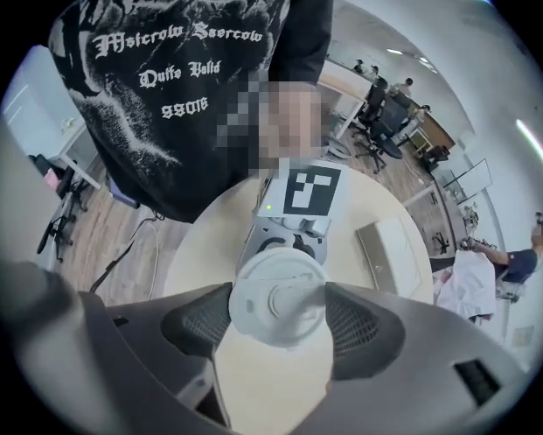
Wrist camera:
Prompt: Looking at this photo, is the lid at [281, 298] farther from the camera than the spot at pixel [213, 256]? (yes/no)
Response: no

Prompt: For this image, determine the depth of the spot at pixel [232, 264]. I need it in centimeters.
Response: The estimated depth of the spot at pixel [232, 264] from the camera is 27.7 cm.

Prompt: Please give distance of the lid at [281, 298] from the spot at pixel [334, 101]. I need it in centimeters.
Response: The distance separating the lid at [281, 298] and the spot at pixel [334, 101] is roughly 275.0 cm.

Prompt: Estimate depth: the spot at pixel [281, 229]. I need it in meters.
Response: Relative to the camera, the spot at pixel [281, 229] sits at a depth of 0.176 m.

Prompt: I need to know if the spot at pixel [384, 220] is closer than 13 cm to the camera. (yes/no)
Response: no

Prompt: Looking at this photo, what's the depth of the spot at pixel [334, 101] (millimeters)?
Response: The camera sees the spot at pixel [334, 101] at a depth of 1653 mm.

